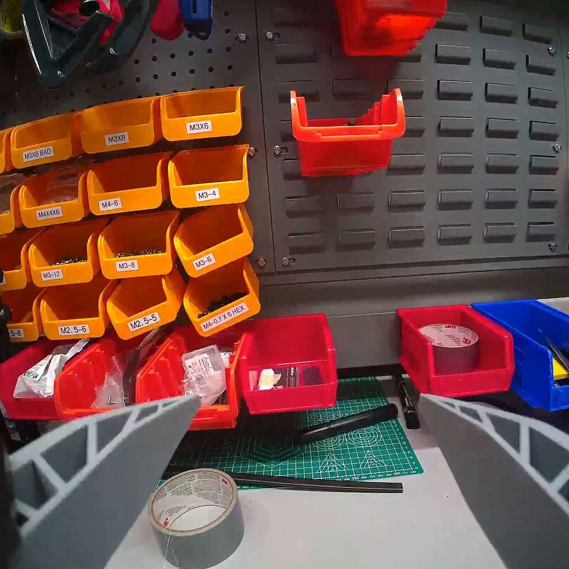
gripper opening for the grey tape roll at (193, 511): 8.2 cm.
